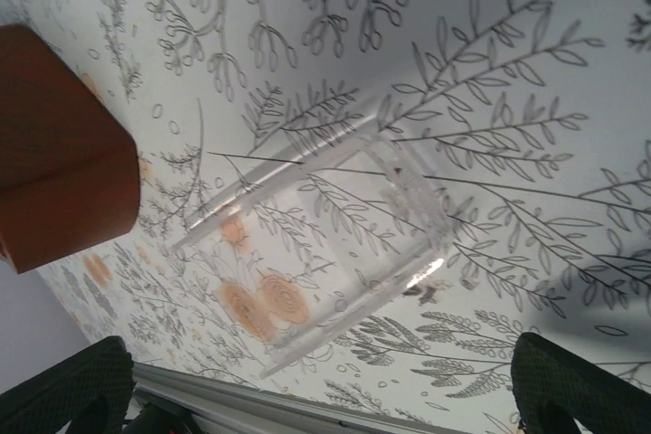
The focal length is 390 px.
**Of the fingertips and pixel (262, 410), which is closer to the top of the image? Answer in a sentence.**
The fingertips are nearer the top of the image than pixel (262, 410).

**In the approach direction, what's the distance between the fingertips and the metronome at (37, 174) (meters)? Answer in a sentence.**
Looking down the gripper's axis, the fingertips are behind the metronome at (37, 174) by 0.085 meters.

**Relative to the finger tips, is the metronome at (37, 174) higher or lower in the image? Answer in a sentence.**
The metronome at (37, 174) is higher in the image.

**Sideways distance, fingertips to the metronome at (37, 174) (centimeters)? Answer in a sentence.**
Centering the tool tip on the metronome at (37, 174) calls for a sideways translation of 12.6 centimeters to the left.

